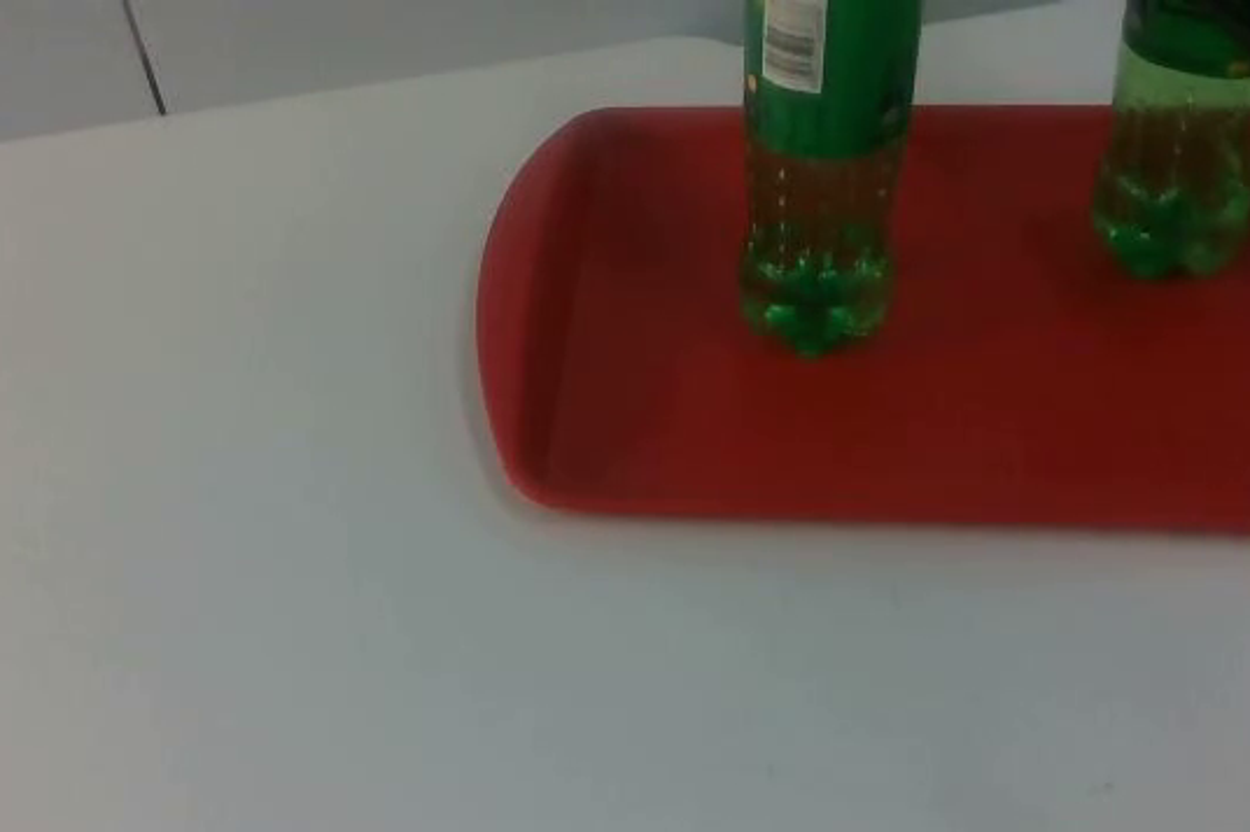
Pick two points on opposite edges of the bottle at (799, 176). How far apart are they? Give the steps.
Real span ≈ 5.5 cm
Opposite edges: (746, 176), (895, 178)
Span in the image = √((895 − 746)² + (178 − 176)²) = 149 px
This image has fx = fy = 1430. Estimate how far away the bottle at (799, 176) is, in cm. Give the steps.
Depth = focal length × real span / span in the image = 1430 × 5.5 / 149 = 52.8 cm
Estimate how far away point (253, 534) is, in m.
0.531
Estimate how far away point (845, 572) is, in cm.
50.8
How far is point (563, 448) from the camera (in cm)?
54.8
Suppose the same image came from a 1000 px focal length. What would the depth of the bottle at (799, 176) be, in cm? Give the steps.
Depth = focal length × real span / span in the image = 1000 × 5.5 / 149 = 36.9 cm
